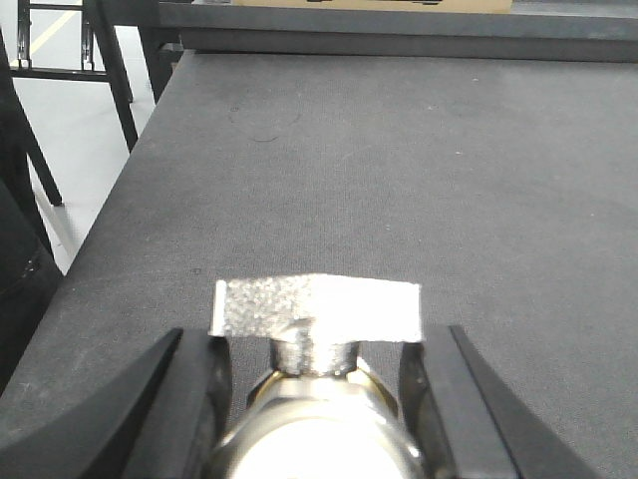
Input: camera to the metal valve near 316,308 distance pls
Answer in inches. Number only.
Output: 3.8
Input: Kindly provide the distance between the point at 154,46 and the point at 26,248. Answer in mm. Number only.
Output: 783
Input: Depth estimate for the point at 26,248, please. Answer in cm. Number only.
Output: 42.9
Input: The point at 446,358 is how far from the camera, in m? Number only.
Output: 0.095
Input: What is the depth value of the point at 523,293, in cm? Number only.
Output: 45.4
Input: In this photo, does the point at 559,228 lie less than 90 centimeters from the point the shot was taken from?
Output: yes
